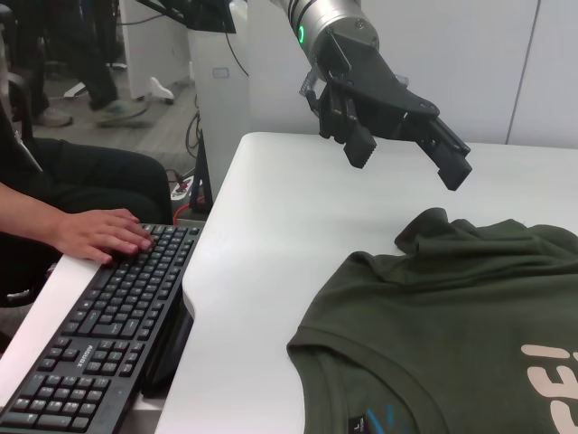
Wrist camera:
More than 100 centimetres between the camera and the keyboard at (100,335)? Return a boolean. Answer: false
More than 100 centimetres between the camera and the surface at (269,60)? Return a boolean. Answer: false
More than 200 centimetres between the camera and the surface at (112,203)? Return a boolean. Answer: false
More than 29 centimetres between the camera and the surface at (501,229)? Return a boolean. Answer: true
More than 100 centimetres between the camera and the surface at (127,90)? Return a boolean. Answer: true
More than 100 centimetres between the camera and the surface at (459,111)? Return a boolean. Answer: false
